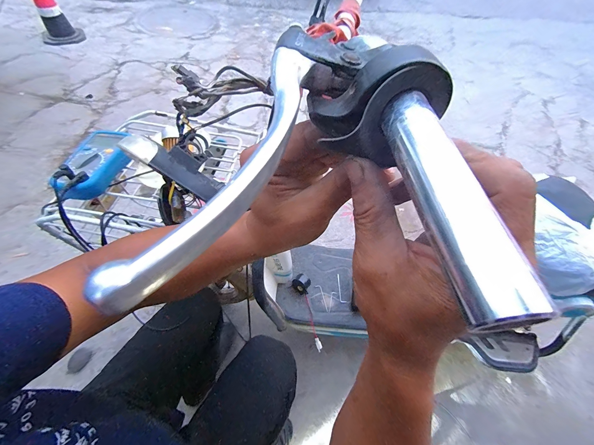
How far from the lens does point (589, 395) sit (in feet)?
2.907

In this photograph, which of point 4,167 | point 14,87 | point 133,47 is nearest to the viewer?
point 4,167

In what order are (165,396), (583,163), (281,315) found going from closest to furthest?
(165,396) → (281,315) → (583,163)

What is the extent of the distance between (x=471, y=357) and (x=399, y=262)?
1069 mm

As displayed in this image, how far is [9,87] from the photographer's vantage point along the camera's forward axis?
174.6 cm

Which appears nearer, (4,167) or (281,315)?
(281,315)

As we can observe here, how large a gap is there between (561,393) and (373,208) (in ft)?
4.439

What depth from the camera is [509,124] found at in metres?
1.811

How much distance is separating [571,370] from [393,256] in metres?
1.345

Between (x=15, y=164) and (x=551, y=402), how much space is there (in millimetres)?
2545

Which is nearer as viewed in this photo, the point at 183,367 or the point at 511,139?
the point at 183,367

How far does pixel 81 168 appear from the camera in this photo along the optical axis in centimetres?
38.4

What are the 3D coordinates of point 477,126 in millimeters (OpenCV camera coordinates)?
(1298, -692, 1817)

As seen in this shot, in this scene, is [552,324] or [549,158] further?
[549,158]

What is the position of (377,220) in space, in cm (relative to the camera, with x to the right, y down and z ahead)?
(4.3, -0.1, 13.5)

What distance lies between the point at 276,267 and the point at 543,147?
206.3 centimetres

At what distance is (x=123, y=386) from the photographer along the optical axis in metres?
0.485

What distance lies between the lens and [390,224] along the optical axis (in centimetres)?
13.6

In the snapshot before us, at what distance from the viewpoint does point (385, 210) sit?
0.441 feet

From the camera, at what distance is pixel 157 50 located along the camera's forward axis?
2110 millimetres

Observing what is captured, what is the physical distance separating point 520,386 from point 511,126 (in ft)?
5.562

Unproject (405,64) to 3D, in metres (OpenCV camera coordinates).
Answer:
(0.045, -0.066, 0.106)

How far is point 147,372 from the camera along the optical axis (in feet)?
1.696
